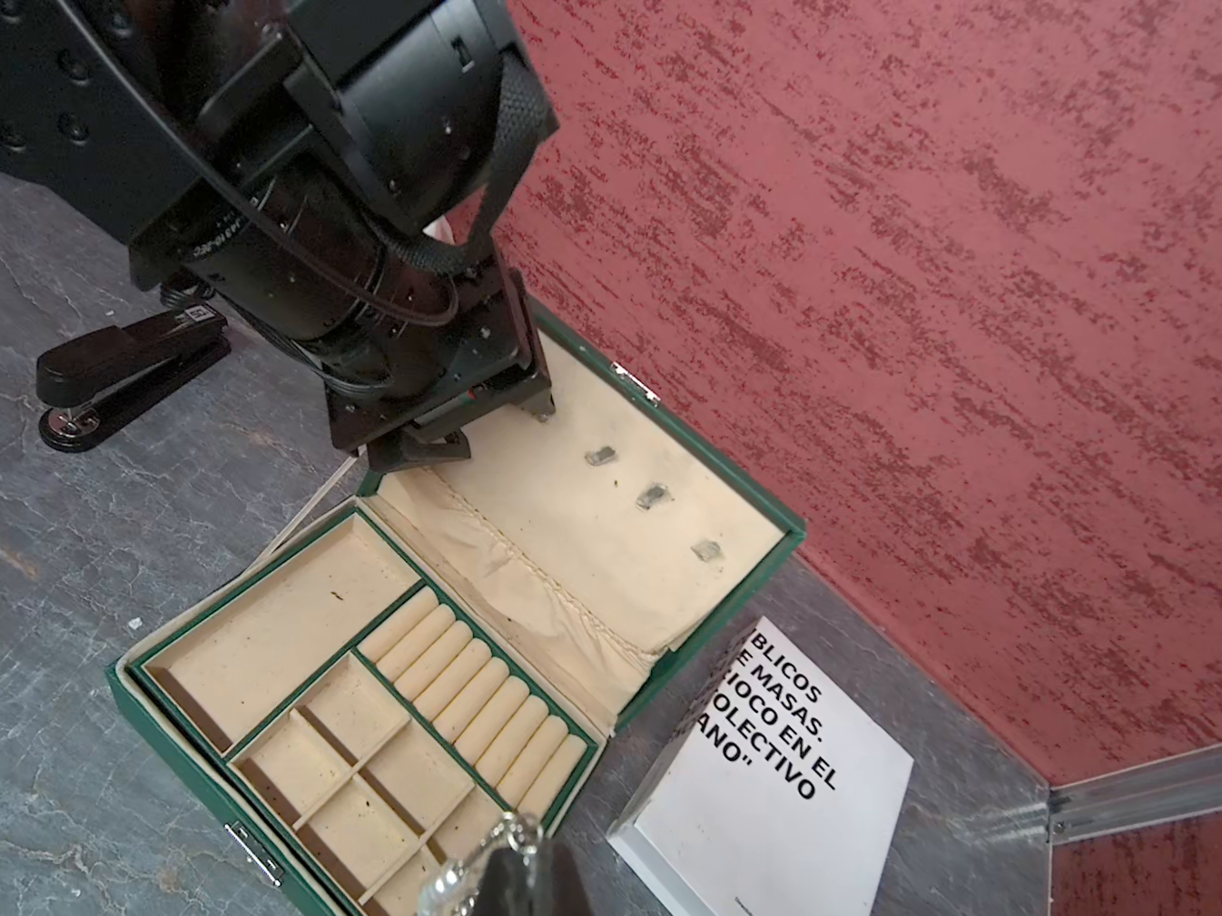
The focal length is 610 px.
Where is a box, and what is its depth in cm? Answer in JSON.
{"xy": [403, 683], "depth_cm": 36.3}
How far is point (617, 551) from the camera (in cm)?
37.6
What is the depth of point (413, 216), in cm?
19.1
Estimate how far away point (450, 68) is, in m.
0.165
